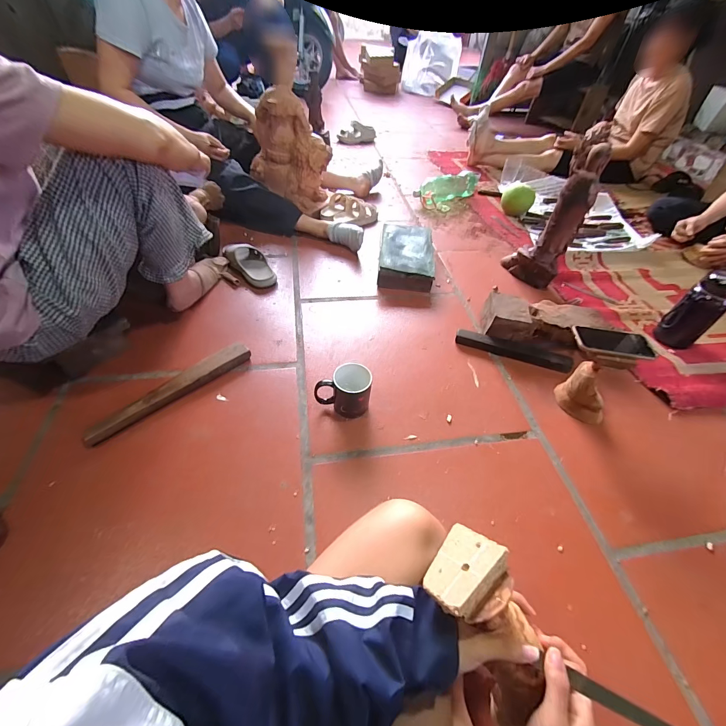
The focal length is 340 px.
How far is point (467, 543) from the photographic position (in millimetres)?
379

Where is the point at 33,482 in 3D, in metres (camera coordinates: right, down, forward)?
(-0.599, 0.216, 0.609)

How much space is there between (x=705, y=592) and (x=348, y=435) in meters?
0.69

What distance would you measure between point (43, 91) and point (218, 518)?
2.329 feet

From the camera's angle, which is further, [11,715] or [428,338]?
[428,338]

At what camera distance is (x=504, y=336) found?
908 mm

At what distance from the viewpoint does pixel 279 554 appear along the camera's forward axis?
557 mm

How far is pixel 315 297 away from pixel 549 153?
191.0cm

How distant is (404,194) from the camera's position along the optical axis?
167.7 centimetres

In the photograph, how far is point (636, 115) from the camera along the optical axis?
1.86 meters

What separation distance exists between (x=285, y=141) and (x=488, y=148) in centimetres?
127.7

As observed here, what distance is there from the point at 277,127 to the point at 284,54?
0.22 m

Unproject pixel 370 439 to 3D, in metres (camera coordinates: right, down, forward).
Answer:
(0.016, 0.163, 0.713)

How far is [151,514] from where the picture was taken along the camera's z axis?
0.58m

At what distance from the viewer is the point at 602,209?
167.5 centimetres

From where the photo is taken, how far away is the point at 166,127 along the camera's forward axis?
62.0 cm

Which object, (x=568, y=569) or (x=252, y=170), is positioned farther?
(x=252, y=170)

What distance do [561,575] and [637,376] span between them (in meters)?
0.61

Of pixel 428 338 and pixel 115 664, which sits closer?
pixel 115 664

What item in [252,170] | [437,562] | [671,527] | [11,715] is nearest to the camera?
[11,715]

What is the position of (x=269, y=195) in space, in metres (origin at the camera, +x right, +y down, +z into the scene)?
(-0.354, -0.629, 1.262)

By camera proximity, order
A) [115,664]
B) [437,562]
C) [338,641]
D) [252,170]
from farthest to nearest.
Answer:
[252,170]
[437,562]
[338,641]
[115,664]

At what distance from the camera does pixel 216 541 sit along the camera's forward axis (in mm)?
560
